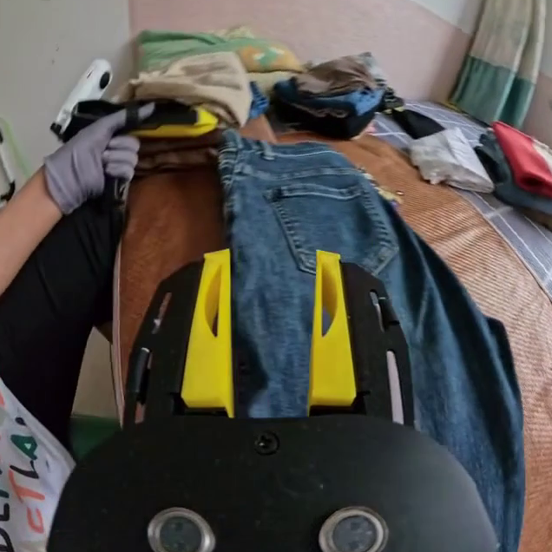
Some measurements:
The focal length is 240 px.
**Please identify which of the spot at pixel (263, 413) and the blue jeans @ (316, 224) is nearest the camera.**
the spot at pixel (263, 413)

**How far off is the spot at pixel (456, 107) from whoever took this picture in mm? Roughly is fine. Say it as you would aloud.**
one thousand five hundred eighty-four millimetres

**Looking at this photo, is the brown woven mat @ (463, 242) or the spot at pixel (313, 237) farther from where the picture was taken?**
the brown woven mat @ (463, 242)

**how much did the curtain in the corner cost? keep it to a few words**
can't tell from the photo

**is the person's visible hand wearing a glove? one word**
yes

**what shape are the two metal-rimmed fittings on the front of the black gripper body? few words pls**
round, like discs

**what is distance of the spot at pixel (265, 69) to the camera
Measure in mm. Roughly is fine. Say it as you would aloud.**
eight hundred one millimetres

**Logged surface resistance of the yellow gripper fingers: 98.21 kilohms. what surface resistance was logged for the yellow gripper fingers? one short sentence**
The logged surface resistance is 98.21 kilohms.

